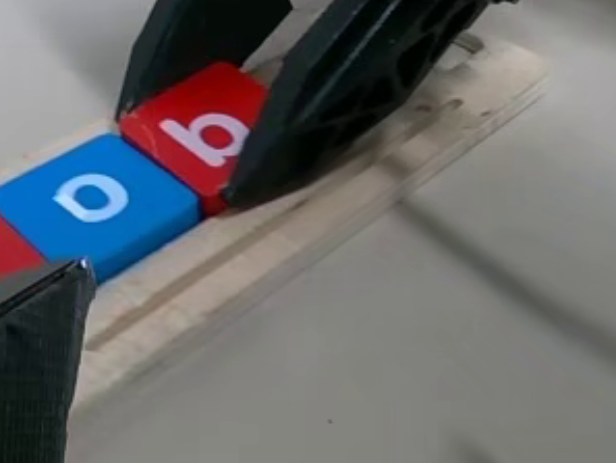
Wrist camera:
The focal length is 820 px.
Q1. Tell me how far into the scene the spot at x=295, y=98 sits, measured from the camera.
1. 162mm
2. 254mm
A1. 1. 162mm

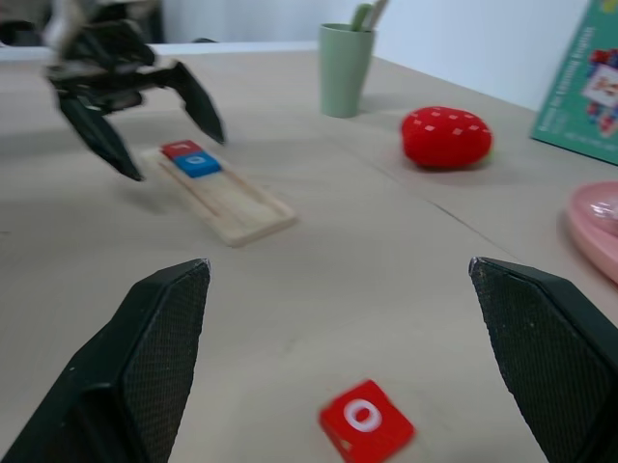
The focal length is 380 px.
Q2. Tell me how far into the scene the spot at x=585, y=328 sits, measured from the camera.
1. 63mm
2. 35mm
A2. 1. 63mm

